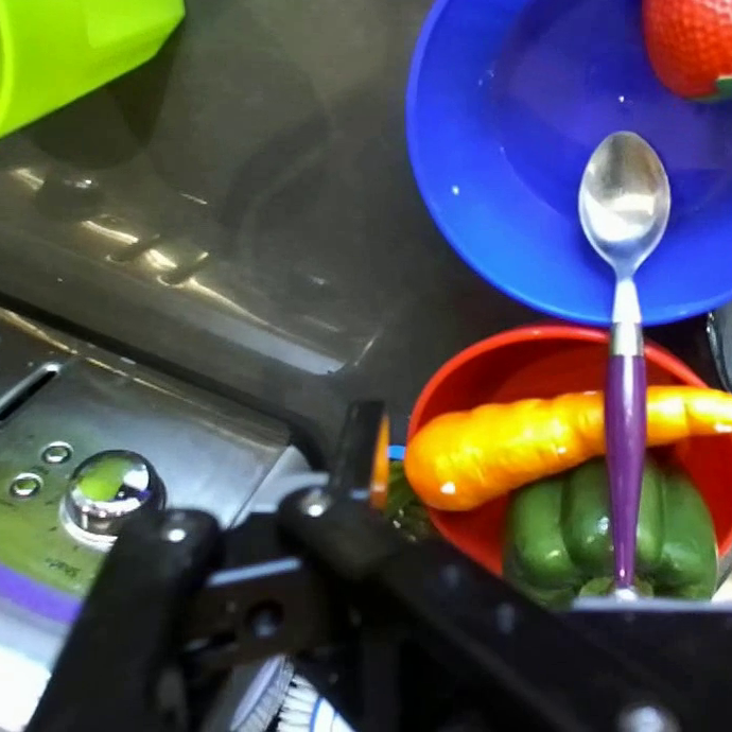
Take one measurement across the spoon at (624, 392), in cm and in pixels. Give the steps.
Actual span ≈ 16.5 cm
Endpoints: (624, 132), (624, 590)
Span in pixels = 590 - 132 = 458 px
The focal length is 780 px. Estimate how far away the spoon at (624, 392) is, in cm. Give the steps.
Distance = focal length × actual span / span in pixels = 780 × 16.5 / 458 = 28.1 cm
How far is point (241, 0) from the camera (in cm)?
30.3
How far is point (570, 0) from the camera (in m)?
0.269
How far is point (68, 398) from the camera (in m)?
0.347
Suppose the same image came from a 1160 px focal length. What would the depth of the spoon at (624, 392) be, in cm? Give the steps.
Distance = focal length × actual span / span in pixels = 1160 × 16.5 / 458 = 41.8 cm
